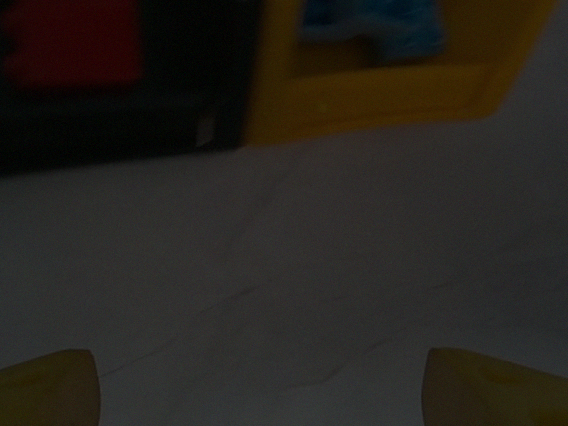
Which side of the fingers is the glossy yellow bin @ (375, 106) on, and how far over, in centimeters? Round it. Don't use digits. right: five centimetres
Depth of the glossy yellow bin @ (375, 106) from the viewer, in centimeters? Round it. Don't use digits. twenty-two centimetres
